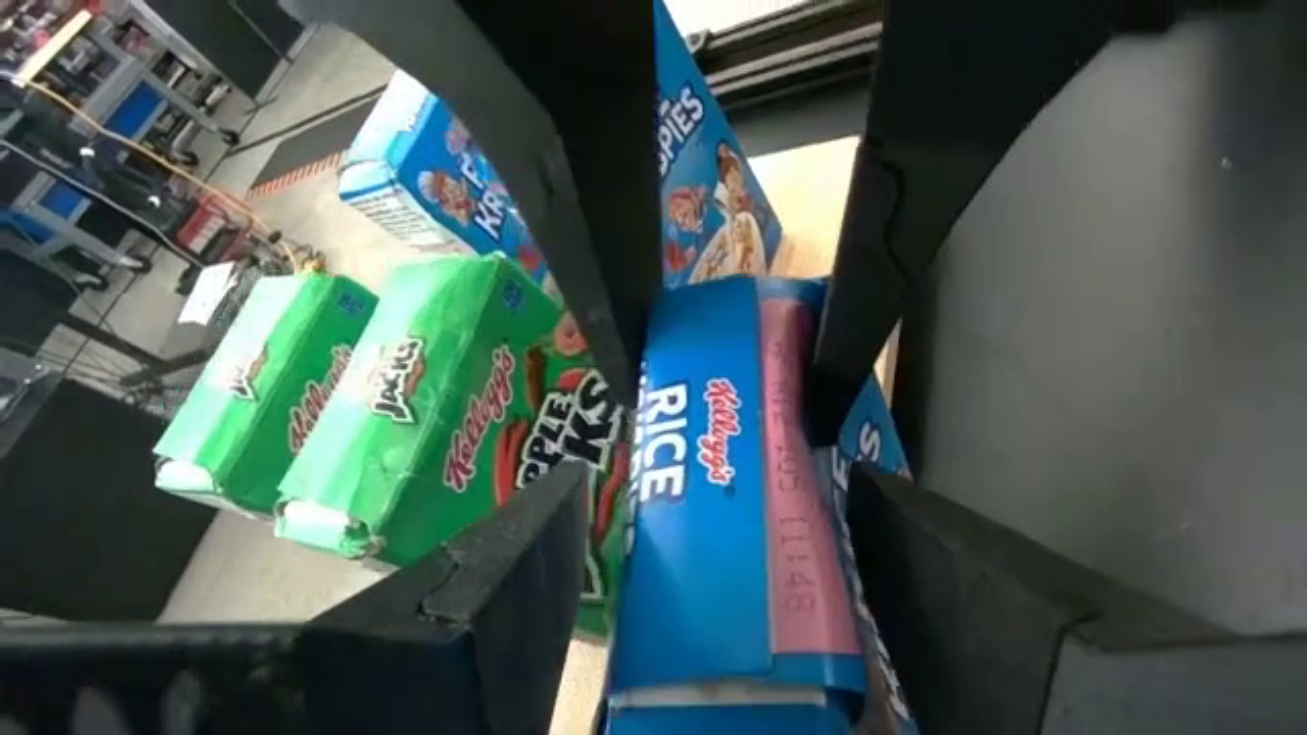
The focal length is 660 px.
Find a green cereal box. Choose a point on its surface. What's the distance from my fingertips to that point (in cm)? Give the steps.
Where the fingertips would meet: pixel (720, 489), depth ≈ 11.0 cm
Green cereal box: pixel (233, 439), depth ≈ 18.0 cm
Forward = object depth − fingertip depth = 18.0 − 11.0 = 7.0 cm
Right of the fingertips ≈ -12.7 cm
Down from the fingertips ≈ -0.1 cm
Straight-line distance = √(forward² + right² + down²) = √(7.0² + (-12.7)² + (-0.1)²) = 14.5 cm
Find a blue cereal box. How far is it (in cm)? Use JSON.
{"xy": [719, 217], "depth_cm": 24.4}
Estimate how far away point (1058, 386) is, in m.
0.240
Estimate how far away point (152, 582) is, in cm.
198.0
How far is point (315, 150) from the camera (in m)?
3.702
